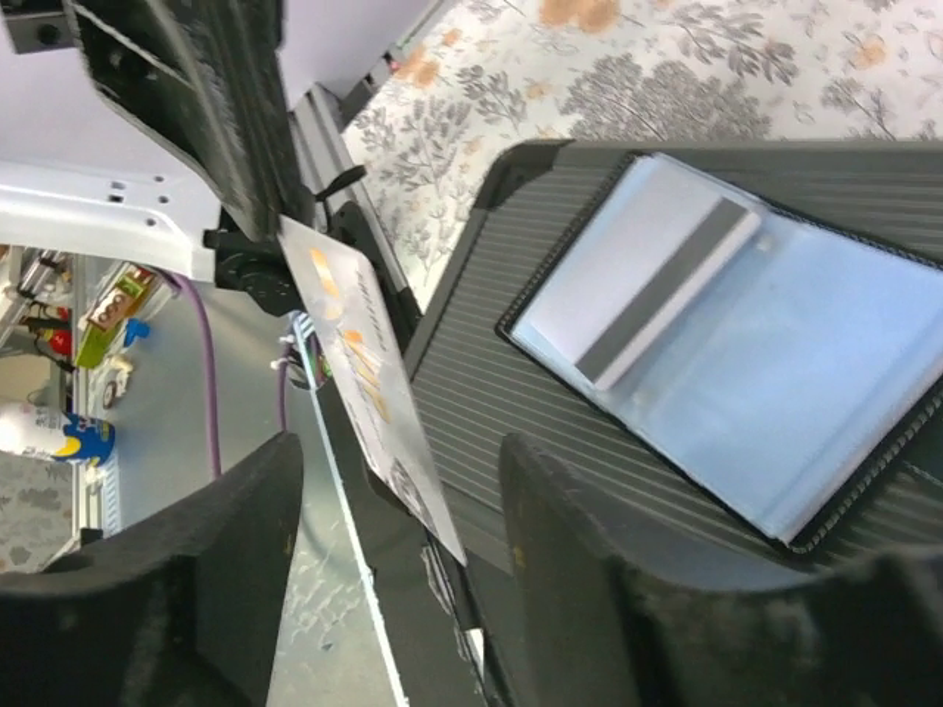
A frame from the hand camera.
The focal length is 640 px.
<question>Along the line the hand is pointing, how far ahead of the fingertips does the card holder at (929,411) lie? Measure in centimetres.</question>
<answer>2.6 centimeters</answer>
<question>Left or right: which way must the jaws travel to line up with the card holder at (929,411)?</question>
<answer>right</answer>
